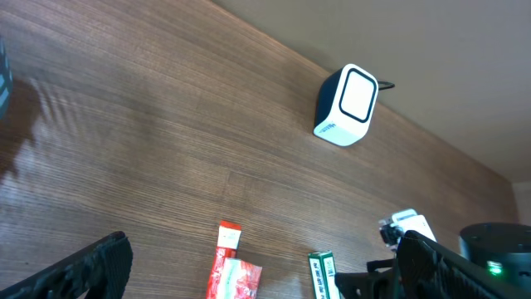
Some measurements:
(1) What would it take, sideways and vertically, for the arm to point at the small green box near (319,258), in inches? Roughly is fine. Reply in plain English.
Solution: Adjust 3 inches to the right and 10 inches down.
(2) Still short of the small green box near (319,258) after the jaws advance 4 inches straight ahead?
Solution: Yep.
